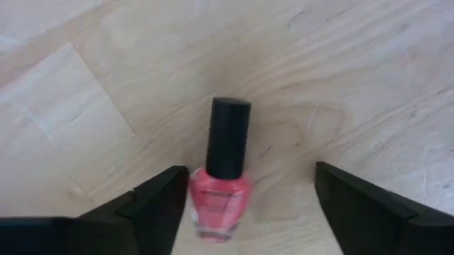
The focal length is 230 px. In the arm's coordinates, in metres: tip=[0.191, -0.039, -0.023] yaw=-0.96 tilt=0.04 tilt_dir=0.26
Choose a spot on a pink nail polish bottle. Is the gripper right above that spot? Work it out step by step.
Pink nail polish bottle: pixel (220, 202)
Spot straight below the gripper: (250, 169)
Offset right in the picture: about -0.013 m
Offset up in the picture: about -0.002 m
Picture right, in the arm's axes = (cos(yaw), sin(yaw)) = (cos(-0.96), sin(-0.96)) = (0.574, -0.819)
Picture up, in the arm's axes = (-sin(yaw), cos(yaw)) = (0.819, 0.574)
Move = offset right * picture right + offset up * picture up = -0.013 * (0.574, -0.819) + (-0.002) * (0.819, 0.574) = (-0.009, 0.009) m
New position = tip + move = (0.191, -0.039) + (-0.009, 0.009) = (0.182, -0.030) m
Distance to move = sqrt((-0.009)^2 + 0.009^2) = 0.013 m
Lined up (within 0.02 m)? 0.013 < 0.02, so yes
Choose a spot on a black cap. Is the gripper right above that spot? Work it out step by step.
Black cap: pixel (228, 138)
Spot straight below the gripper: (250, 169)
Offset right in the picture: about -0.011 m
Offset up in the picture: about 0.023 m
Picture right, in the arm's axes = (cos(yaw), sin(yaw)) = (cos(-0.96), sin(-0.96)) = (0.574, -0.819)
Picture up, in the arm's axes = (-sin(yaw), cos(yaw)) = (0.819, 0.574)
Move = offset right * picture right + offset up * picture up = -0.011 * (0.574, -0.819) + 0.023 * (0.819, 0.574) = (0.013, 0.022) m
New position = tip + move = (0.191, -0.039) + (0.013, 0.022) = (0.204, -0.017) m
Distance to move = sqrt(0.013^2 + 0.022^2) = 0.026 m
Lined up (within 0.02 m)? 0.026 >= 0.02, so no
